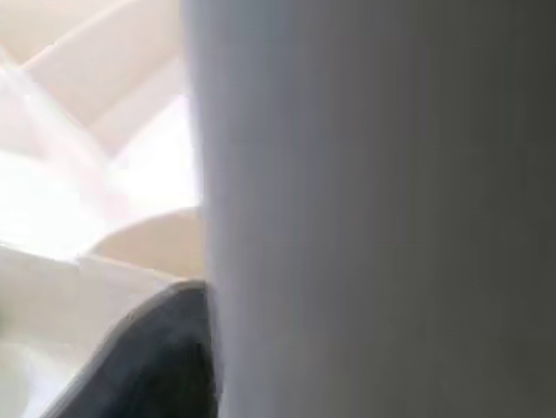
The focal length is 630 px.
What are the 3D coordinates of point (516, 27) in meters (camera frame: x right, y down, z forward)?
(0.016, -0.012, 0.040)

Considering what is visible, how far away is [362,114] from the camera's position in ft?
0.151

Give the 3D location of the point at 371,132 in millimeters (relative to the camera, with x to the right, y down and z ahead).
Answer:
(7, -6, 46)

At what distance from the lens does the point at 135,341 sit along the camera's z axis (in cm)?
6.9

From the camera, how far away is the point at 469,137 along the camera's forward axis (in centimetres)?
4.4

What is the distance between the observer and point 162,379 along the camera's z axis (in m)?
0.068

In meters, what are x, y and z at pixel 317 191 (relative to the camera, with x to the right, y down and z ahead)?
(0.003, -0.001, 0.050)

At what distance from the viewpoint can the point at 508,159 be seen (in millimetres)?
44

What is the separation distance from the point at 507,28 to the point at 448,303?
22 millimetres

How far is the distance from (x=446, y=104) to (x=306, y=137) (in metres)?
0.011

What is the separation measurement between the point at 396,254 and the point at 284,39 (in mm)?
19

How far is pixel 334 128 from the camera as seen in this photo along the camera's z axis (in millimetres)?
48

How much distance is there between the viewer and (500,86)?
42 mm

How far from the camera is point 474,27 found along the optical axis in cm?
4.1

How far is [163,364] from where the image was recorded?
0.068m
